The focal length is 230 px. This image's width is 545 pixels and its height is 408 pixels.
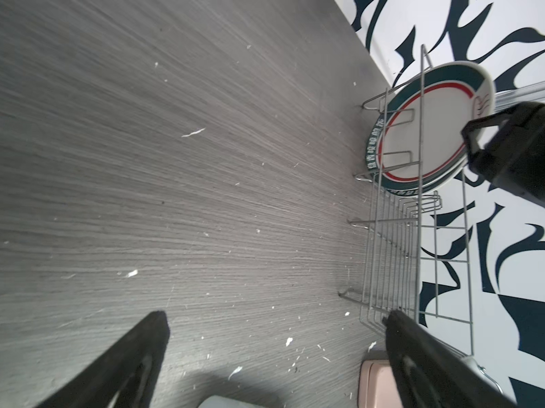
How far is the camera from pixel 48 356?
0.451 feet

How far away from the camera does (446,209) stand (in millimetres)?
669

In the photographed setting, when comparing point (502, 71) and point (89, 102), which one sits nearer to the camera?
point (89, 102)

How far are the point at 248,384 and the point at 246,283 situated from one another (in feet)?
0.30

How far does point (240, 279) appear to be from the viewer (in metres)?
0.23

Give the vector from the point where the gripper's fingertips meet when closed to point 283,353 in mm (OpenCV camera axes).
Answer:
(13, 114, 174)

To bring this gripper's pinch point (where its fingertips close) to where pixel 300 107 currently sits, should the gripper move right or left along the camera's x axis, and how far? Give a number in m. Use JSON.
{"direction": "right", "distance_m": 0.039}

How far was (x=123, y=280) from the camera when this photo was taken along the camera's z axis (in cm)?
16.4

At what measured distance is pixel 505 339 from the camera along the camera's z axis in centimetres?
54.1

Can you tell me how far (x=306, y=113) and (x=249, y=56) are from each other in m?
0.11

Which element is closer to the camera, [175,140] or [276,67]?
[175,140]

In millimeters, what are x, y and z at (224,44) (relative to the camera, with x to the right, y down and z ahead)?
(-49, -155, 230)

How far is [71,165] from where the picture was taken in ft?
0.48

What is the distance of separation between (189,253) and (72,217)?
0.269 ft

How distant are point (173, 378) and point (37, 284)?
11.4cm

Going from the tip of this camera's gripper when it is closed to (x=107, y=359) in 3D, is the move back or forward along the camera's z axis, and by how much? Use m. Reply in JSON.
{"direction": "back", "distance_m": 0.029}

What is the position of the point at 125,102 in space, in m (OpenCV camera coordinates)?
(-0.109, -0.071, 0.168)

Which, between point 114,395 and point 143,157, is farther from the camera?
point 143,157

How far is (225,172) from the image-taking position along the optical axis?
22.5cm

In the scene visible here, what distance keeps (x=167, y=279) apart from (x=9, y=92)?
0.474 feet

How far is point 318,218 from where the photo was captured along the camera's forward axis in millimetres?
328

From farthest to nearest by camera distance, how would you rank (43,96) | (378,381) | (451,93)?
1. (378,381)
2. (451,93)
3. (43,96)

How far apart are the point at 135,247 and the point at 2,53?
0.420 feet

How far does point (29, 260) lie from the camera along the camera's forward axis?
5.24 inches

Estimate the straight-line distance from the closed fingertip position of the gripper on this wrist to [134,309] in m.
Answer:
0.12

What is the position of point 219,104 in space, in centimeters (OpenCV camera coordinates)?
(-5.2, -9.3, 22.3)

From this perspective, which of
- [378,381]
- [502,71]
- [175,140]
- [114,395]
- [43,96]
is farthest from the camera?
[502,71]
